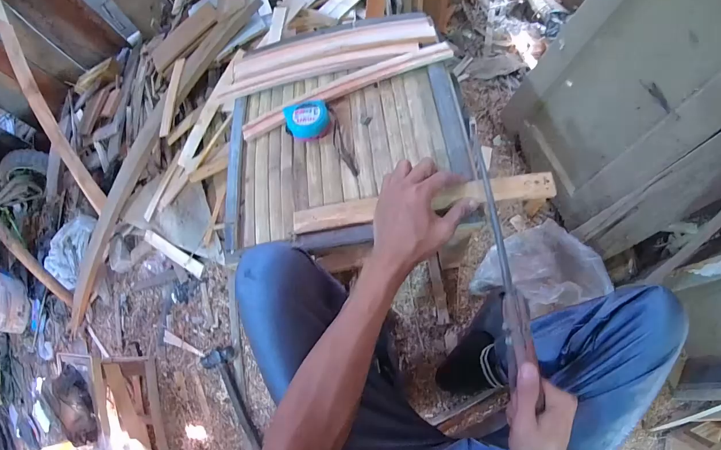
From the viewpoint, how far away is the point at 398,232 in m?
0.363

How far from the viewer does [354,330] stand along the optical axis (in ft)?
1.044

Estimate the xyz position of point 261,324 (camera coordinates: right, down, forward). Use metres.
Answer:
(-0.104, 0.097, 0.342)

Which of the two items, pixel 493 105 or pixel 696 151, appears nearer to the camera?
pixel 696 151

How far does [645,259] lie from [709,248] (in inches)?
11.05

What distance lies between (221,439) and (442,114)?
907 mm

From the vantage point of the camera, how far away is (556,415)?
0.242 metres

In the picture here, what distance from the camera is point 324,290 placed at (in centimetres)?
36.7

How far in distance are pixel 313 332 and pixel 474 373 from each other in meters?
0.473

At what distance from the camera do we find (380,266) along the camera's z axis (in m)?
0.353

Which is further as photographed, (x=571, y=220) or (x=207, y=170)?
(x=207, y=170)

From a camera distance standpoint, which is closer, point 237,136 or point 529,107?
point 237,136

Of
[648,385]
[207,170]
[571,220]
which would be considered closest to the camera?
[648,385]

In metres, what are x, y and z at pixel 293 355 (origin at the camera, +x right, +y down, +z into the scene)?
(-0.071, 0.127, 0.333)

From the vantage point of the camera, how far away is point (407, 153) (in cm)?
45.4

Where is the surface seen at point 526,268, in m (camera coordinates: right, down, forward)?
(0.353, 0.090, 0.690)

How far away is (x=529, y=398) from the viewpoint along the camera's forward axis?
0.250 m

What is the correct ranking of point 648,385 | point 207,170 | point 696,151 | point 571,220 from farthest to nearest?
point 207,170 → point 571,220 → point 696,151 → point 648,385

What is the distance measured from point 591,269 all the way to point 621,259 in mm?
109

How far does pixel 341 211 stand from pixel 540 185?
9.52 inches

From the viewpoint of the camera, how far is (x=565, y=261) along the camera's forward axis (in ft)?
2.070

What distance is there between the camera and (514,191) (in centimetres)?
38.6

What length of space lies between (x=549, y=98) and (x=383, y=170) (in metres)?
0.467
